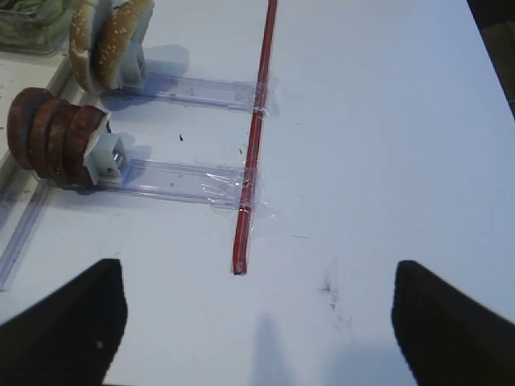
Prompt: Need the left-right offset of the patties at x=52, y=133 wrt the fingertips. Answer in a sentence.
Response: Seen from the wrist camera, the patties at x=52, y=133 are offset from the fingertips by 14.8 centimetres to the left.

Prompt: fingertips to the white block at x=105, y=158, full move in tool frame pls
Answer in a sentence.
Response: You'd move 11.7 centimetres to the left, 2.1 centimetres down and 19.0 centimetres forward.

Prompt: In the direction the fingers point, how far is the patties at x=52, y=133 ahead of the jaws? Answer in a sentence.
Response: The patties at x=52, y=133 lie ahead of the gripper tips, along the gripper axis, by 18.0 centimetres.

